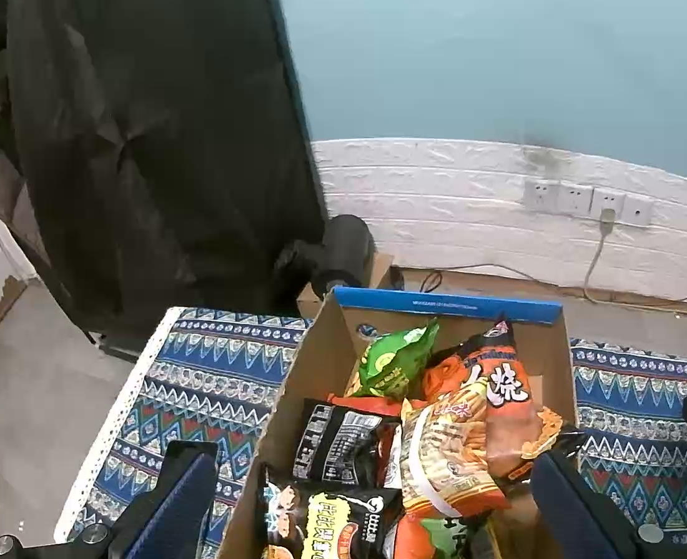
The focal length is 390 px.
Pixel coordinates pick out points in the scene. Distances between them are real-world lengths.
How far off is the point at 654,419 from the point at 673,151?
0.671 m

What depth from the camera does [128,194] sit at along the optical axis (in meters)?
0.490

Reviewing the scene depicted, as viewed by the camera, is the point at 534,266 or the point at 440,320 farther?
the point at 534,266

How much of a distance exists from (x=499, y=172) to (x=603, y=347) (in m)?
0.555

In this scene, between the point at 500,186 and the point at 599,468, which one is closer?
the point at 599,468

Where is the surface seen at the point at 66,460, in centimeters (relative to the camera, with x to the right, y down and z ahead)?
(-85.8, 49.5, 84.0)

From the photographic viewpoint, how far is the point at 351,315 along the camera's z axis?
1.312 ft

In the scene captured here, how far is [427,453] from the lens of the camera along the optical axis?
19.8cm

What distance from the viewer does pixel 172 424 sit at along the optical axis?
0.422 meters

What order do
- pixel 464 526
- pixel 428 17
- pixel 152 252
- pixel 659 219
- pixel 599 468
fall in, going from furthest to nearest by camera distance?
pixel 659 219, pixel 428 17, pixel 152 252, pixel 599 468, pixel 464 526

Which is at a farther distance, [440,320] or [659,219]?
[659,219]

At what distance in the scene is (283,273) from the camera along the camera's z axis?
2.838 ft

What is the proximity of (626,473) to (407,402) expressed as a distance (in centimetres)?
23.9

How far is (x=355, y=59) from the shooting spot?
29.26 inches

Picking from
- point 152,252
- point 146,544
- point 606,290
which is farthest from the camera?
point 606,290

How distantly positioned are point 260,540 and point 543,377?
0.321m

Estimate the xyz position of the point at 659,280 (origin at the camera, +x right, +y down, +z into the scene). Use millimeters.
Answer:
(862, -37, 795)

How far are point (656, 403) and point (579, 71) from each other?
648 mm

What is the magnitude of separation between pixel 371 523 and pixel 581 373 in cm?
28.3

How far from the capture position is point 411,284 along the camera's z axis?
3.492 ft

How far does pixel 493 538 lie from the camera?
0.226 m

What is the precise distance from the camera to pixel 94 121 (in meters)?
0.416

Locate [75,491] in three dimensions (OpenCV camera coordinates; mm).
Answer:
(-353, 249, 347)
